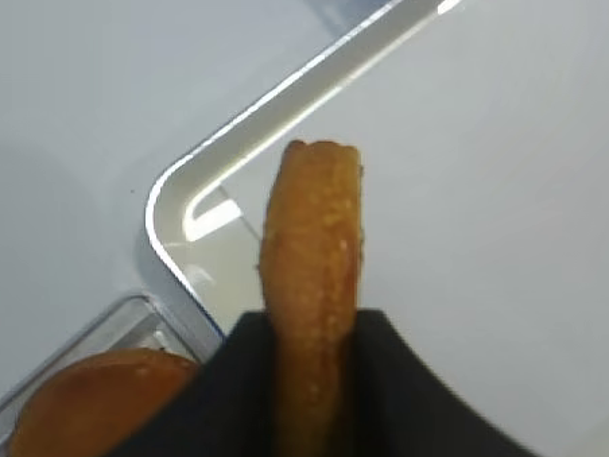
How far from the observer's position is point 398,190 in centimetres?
32.2

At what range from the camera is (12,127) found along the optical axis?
326mm

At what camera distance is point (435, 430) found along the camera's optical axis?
0.253ft

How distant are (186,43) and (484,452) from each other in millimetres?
294

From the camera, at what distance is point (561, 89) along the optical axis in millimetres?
328

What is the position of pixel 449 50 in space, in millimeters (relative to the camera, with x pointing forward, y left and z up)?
(330, -72, 88)

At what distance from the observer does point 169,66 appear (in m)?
0.329

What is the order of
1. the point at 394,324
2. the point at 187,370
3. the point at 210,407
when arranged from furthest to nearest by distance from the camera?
the point at 394,324 → the point at 187,370 → the point at 210,407

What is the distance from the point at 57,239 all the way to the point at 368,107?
16.5cm

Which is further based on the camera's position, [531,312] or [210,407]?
[531,312]

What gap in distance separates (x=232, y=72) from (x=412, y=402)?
26.9 centimetres

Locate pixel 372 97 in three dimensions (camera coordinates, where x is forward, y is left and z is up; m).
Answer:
(0.327, -0.034, 0.065)

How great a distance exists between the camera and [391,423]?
7.9 centimetres

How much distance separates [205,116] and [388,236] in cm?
10.8

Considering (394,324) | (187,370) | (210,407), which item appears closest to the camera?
(210,407)

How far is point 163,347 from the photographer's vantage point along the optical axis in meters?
0.313

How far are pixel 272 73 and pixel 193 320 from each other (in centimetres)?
12.7

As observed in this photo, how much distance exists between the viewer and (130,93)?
12.91 inches

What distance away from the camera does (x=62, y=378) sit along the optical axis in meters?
0.252

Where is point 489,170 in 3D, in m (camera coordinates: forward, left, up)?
(0.324, -0.091, 0.028)

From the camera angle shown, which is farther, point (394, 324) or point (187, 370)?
point (394, 324)

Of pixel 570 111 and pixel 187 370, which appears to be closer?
pixel 187 370

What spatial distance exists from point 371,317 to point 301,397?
1.8 cm
